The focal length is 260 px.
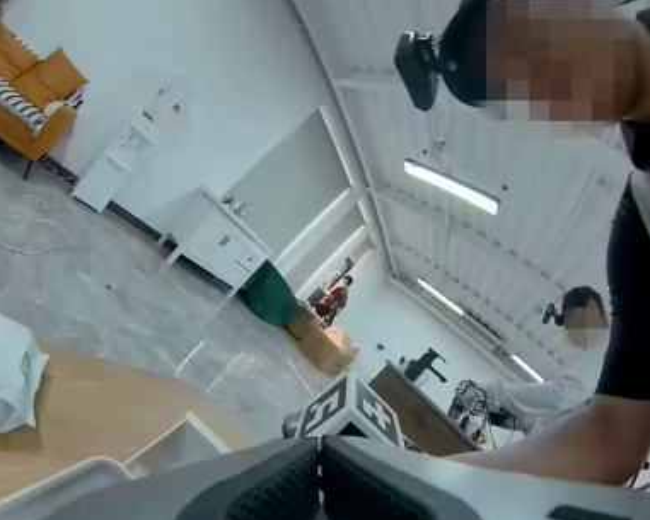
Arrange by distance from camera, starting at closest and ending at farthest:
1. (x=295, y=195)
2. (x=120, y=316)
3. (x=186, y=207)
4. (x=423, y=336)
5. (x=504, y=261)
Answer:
(x=120, y=316), (x=186, y=207), (x=504, y=261), (x=295, y=195), (x=423, y=336)

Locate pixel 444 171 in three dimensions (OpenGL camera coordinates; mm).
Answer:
(1386, 1081, -2918)

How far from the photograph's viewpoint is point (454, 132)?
255.8cm

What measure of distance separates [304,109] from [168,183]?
1.855 m

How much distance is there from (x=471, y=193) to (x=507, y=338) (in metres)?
3.187

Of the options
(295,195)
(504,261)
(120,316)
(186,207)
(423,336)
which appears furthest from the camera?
(423,336)

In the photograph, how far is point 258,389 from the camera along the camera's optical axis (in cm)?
171.9

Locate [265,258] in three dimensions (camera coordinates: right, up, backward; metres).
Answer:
(-0.758, 0.034, -3.263)

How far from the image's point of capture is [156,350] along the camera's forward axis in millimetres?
1160

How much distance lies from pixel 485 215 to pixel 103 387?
3771 millimetres

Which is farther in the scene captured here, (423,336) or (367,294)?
(367,294)

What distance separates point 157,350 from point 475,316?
501.0cm

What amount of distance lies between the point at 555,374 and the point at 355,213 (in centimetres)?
481.8

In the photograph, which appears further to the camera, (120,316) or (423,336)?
(423,336)

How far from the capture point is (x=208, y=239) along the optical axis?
2616mm

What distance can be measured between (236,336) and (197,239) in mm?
1087

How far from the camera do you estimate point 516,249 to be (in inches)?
118.22

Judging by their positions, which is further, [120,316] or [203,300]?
[203,300]

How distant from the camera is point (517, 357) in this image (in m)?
3.889

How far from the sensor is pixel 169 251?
273.4 centimetres

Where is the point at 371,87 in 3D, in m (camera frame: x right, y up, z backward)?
(0.496, 1.906, -2.669)

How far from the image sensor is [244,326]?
272.6cm

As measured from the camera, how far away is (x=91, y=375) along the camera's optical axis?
0.840 ft
